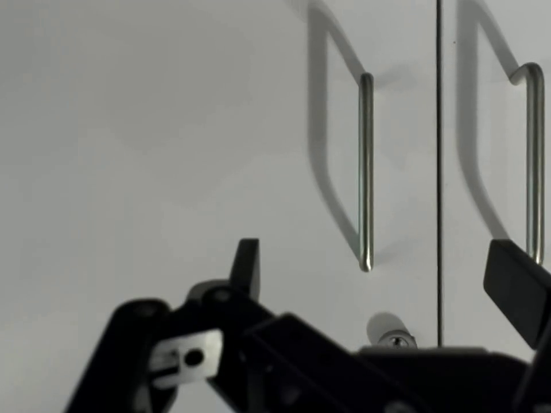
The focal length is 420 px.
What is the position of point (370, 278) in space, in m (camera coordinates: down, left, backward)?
(0.043, -0.057, -0.249)

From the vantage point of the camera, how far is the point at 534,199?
20.6 cm

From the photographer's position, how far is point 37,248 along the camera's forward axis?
28.8 centimetres

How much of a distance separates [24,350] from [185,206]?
0.488 ft

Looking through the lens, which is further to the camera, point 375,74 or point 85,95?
point 85,95

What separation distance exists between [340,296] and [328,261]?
22 mm

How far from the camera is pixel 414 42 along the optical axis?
0.243m

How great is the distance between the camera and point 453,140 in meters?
0.240

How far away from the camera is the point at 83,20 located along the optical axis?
0.283m

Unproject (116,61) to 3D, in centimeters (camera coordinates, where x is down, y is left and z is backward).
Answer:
(-9.4, 10.3, -27.8)

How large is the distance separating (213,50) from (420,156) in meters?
0.143

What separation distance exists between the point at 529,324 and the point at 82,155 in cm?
26.6

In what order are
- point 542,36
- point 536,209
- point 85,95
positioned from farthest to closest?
point 85,95
point 542,36
point 536,209

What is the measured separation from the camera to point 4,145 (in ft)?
0.961

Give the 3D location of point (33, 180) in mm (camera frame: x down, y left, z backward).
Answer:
(-17, 162, -288)

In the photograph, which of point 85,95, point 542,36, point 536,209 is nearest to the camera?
point 536,209

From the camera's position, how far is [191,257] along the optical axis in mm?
269

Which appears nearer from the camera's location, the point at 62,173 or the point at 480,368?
the point at 480,368

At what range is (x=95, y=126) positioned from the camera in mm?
280

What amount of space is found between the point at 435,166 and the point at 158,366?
0.197 meters

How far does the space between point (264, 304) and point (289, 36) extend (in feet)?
0.540

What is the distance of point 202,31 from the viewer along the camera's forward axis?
0.267 metres

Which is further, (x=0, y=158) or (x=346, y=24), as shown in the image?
(x=0, y=158)
